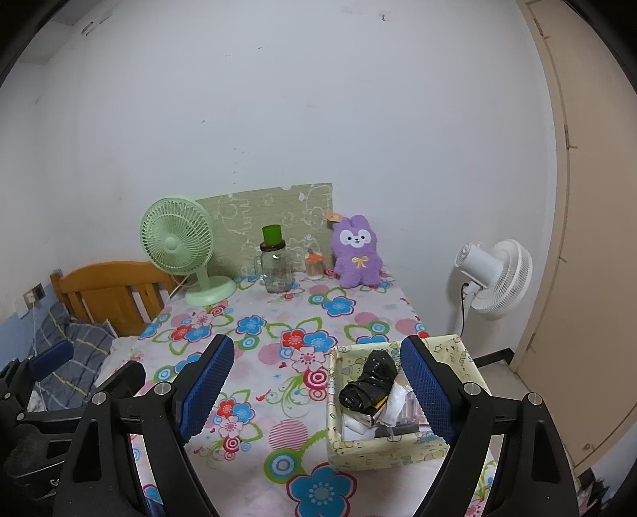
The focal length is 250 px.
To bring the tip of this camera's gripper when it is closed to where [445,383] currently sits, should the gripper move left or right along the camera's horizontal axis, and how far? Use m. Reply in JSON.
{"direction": "right", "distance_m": 0.045}

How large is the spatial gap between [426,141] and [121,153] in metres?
1.064

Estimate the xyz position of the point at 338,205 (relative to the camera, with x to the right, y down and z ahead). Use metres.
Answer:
(0.067, -0.207, 0.739)

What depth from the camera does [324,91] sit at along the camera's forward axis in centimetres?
58.8

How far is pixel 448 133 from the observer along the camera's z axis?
639 mm

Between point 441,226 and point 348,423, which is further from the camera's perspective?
point 441,226

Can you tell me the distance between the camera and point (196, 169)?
2.181 ft

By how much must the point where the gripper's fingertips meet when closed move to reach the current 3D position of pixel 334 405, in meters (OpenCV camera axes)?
(0.018, 0.109, 0.110)

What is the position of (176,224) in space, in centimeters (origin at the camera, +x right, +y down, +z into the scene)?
(-33.7, -11.5, 51.3)

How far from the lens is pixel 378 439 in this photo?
19.2cm

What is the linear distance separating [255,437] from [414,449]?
222 millimetres

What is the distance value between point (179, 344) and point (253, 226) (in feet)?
1.394

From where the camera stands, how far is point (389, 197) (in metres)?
0.730

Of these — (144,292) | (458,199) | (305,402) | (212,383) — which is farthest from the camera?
(144,292)

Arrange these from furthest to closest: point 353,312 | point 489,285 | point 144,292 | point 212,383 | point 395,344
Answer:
point 144,292, point 489,285, point 353,312, point 395,344, point 212,383

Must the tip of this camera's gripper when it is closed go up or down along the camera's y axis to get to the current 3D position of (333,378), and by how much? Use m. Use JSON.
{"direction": "down", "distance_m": 0.090}

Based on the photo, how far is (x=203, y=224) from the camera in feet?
1.773

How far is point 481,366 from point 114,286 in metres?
1.900

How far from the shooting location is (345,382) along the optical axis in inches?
13.58

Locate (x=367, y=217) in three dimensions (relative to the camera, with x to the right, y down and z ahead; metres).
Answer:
(0.162, -0.176, 0.756)

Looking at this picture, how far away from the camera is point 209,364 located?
8.4cm

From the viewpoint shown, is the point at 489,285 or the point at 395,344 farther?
the point at 489,285

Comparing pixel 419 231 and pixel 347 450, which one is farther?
pixel 419 231

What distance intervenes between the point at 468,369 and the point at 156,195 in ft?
3.106

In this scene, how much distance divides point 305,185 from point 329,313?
390mm

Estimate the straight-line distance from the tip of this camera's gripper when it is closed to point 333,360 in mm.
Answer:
192

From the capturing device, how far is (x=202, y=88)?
55.0 cm
